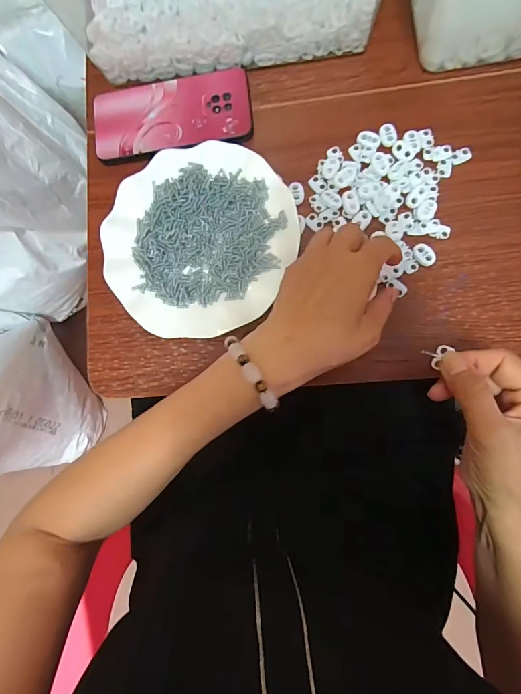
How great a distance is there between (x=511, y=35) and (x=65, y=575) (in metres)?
0.57

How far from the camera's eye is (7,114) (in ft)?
1.83

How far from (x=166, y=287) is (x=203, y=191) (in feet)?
0.33

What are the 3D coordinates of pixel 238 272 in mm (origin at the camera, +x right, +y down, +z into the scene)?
(-21, -71, 358)

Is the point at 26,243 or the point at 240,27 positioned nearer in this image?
the point at 240,27

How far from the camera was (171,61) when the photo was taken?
0.38 m

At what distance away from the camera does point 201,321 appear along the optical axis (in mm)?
343

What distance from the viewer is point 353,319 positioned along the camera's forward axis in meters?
0.25

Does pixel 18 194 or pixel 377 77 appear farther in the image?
pixel 18 194

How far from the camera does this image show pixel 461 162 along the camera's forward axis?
0.35m

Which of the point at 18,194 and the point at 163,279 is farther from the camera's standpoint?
the point at 18,194

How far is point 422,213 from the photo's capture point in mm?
346

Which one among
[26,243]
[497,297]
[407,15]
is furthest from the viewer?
[26,243]

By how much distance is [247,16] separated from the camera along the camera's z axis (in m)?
0.35

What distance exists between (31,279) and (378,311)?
628 millimetres

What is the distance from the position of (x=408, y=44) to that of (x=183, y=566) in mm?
569

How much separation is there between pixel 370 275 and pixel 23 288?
64.6 cm

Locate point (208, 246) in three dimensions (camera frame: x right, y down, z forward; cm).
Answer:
(-5.1, -9.8, 36.6)

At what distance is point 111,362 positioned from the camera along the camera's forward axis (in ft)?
1.22

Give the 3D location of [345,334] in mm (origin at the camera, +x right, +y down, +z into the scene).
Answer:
(58, -8, 255)

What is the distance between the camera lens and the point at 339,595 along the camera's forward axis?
0.36m

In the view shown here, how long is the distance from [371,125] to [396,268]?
14.6 centimetres

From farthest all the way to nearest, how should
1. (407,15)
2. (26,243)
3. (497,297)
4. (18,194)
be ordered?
1. (26,243)
2. (18,194)
3. (407,15)
4. (497,297)
